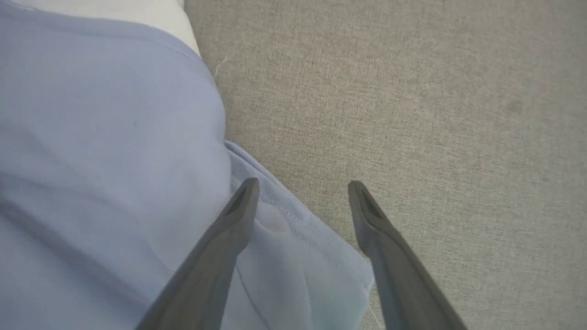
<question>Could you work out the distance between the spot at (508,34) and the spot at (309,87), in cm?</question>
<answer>15.6</answer>
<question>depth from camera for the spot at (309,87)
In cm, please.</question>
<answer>13.9</answer>
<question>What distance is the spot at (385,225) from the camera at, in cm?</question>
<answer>8.2</answer>
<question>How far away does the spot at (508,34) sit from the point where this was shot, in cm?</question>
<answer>15.7</answer>
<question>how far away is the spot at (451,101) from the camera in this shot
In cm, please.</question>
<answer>14.7</answer>
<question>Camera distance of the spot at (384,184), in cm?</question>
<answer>13.9</answer>
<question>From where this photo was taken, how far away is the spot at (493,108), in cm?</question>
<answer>15.0</answer>
